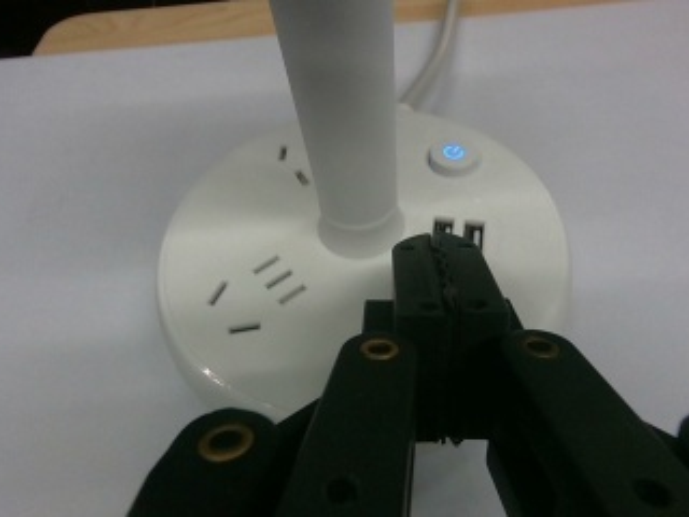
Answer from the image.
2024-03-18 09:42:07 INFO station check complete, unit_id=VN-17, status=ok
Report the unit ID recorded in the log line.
The unit ID is VN-17.
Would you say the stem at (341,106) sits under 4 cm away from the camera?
Nope.
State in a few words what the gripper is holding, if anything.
Nothing visible; its jaws look closed.
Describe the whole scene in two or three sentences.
A round white base with power sockets, USB ports and a button with a glowing blue symbol sits on a white surface, with a thick white post rising from it and a pale cable running out behind. A black gripper reaches in from the bottom of the view, in front of the base. A strip of light wood and a dark area are visible at the top.
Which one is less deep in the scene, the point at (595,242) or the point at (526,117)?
The point at (595,242).
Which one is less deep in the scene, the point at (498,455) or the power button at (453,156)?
The point at (498,455).
